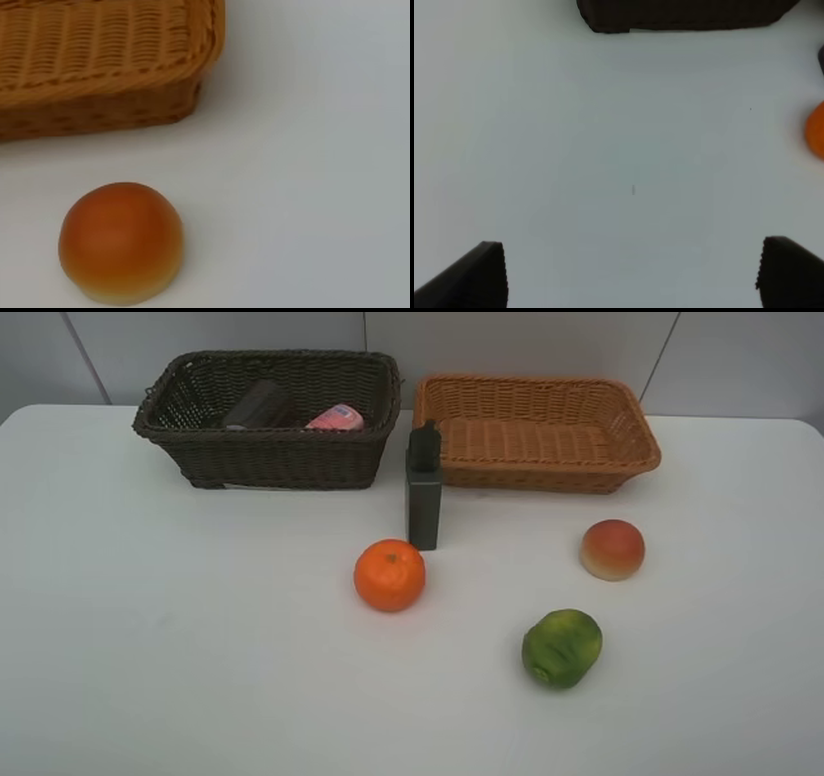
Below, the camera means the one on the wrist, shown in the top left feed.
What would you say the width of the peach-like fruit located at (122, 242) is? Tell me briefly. To grasp the peach-like fruit located at (122, 242), the gripper must open about 65 mm.
